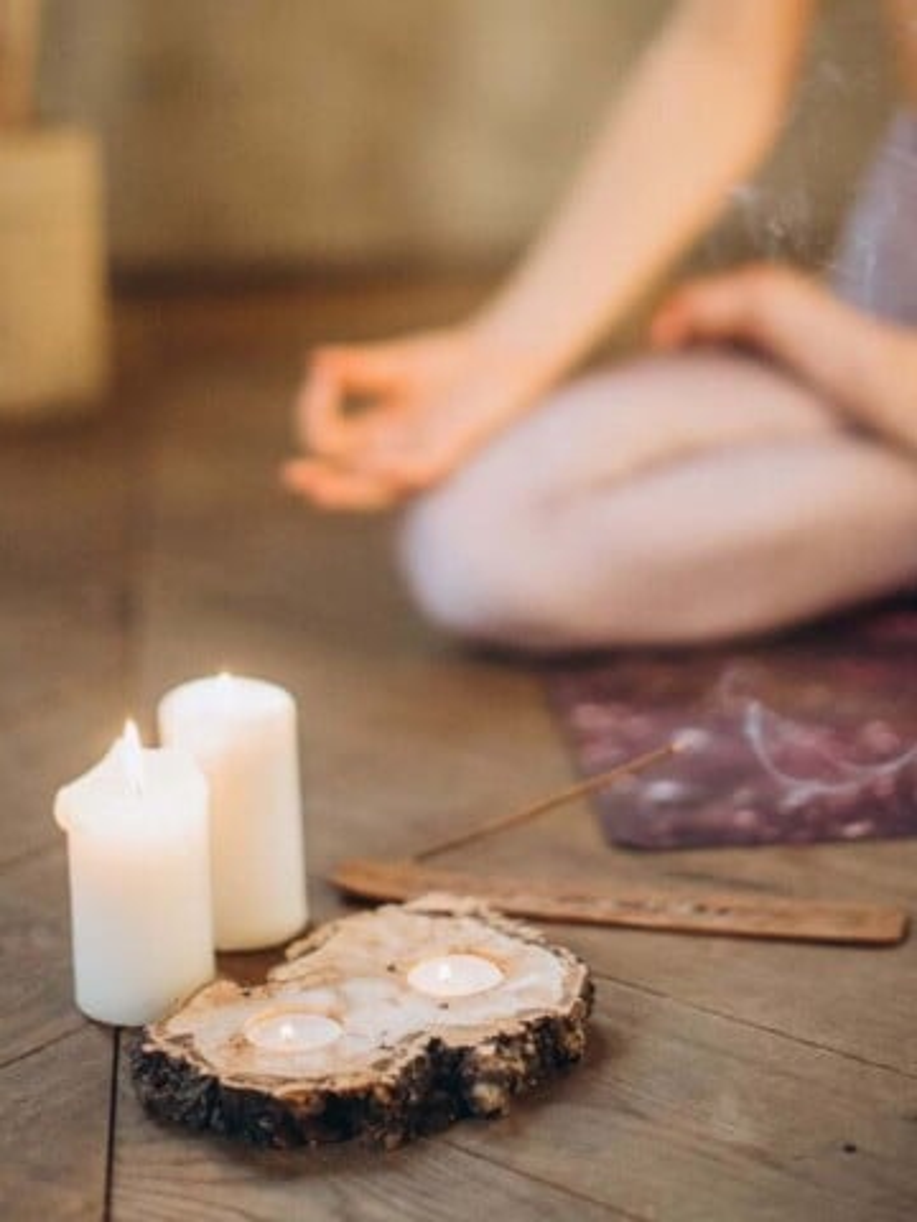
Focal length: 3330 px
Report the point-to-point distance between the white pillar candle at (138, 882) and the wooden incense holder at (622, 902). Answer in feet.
0.7
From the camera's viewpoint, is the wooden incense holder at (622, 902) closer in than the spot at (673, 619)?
yes
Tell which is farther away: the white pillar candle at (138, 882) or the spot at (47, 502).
spot at (47, 502)
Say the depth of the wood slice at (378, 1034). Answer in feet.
4.0
